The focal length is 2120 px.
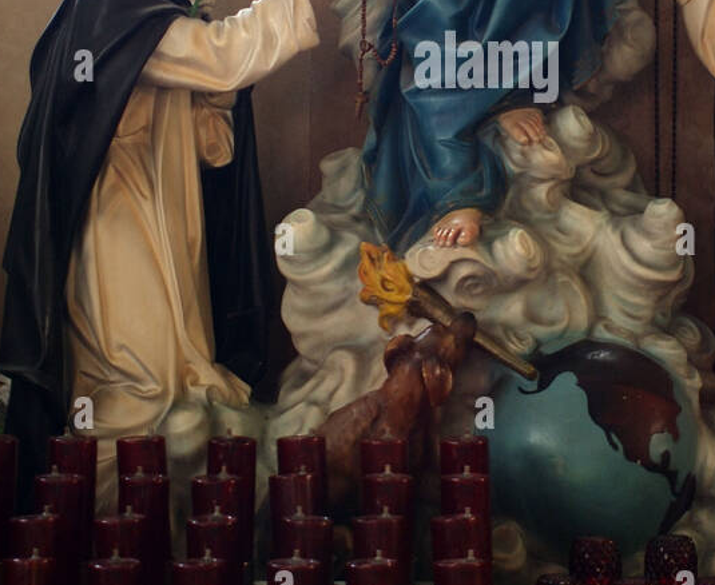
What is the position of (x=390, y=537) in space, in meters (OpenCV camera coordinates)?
(0.08, 0.60, 5.28)

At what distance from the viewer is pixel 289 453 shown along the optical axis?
568 centimetres

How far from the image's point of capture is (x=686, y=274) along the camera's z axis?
611 centimetres

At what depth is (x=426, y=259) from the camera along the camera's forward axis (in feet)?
19.7

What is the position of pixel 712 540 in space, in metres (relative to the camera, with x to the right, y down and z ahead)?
(0.98, 0.69, 5.87)

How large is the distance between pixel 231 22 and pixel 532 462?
1577mm

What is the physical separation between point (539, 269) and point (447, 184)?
1.21 feet

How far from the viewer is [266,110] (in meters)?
7.27

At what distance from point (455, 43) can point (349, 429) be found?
1.18m

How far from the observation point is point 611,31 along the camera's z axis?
6.48 m

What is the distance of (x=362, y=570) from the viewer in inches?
200

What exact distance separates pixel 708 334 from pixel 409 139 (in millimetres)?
1065

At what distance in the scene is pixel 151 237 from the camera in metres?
6.26

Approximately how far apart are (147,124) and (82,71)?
11.0 inches

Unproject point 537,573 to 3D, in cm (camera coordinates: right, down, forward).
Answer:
(50, 77, 585)

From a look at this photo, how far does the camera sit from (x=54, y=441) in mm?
5787

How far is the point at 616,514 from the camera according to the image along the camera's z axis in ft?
19.0

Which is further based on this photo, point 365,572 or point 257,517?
point 257,517

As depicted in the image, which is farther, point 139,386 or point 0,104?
point 0,104

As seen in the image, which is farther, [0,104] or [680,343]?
[0,104]

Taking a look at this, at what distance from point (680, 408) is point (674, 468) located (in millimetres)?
172

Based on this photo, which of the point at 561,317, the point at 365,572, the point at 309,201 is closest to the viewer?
the point at 365,572

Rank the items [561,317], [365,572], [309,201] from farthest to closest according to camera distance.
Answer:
[309,201] → [561,317] → [365,572]
